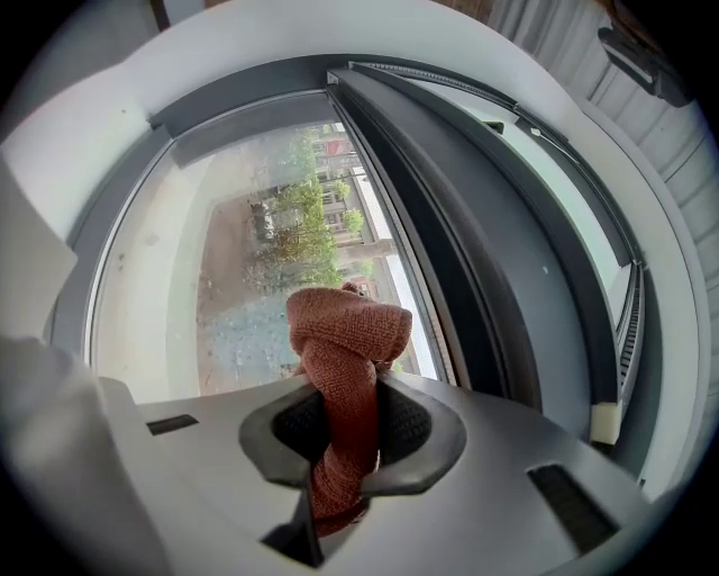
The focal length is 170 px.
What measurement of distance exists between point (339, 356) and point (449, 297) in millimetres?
85

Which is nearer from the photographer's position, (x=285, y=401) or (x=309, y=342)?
(x=285, y=401)

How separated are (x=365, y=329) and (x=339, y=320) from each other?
14 millimetres

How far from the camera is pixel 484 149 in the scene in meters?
0.106

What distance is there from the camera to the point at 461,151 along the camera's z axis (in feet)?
0.366

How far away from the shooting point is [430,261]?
0.126 m

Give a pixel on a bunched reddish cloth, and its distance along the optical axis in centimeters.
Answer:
[343, 361], 7.9 centimeters

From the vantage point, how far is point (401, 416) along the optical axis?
0.223ft

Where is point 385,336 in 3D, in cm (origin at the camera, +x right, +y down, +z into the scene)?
(1.4, 2.7, 8.2)

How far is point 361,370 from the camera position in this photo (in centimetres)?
8.0

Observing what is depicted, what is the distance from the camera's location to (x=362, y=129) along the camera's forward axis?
19.9 centimetres

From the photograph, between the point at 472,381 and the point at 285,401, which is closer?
the point at 285,401

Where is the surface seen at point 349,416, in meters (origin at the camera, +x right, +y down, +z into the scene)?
(-0.004, 0.068, 0.074)

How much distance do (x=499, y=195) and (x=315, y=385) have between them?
0.171 metres

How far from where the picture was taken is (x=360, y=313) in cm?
8.7

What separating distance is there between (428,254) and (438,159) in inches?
3.01

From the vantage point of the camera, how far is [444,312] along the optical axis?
0.384ft

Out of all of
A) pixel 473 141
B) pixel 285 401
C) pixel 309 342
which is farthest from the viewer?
pixel 473 141
